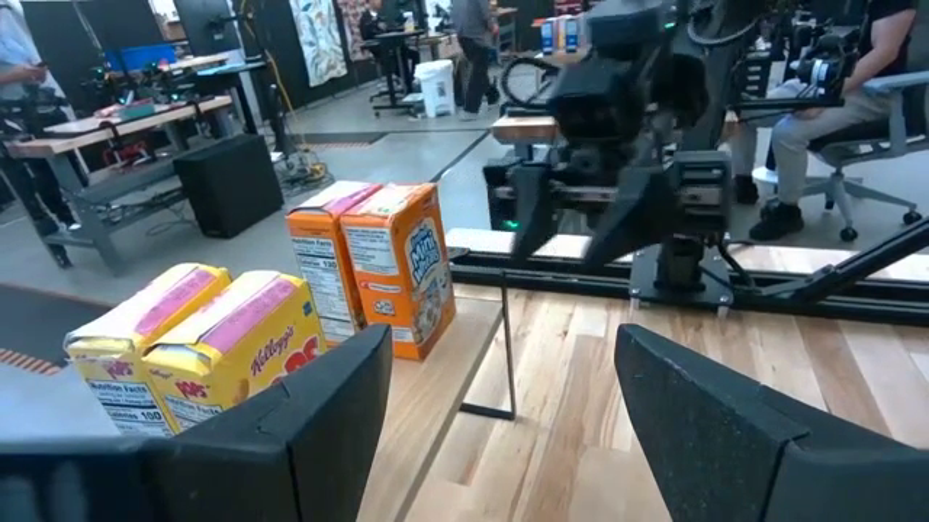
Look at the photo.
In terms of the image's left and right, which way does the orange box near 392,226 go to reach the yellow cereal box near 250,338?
left

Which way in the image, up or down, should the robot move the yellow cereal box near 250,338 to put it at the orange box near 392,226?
up

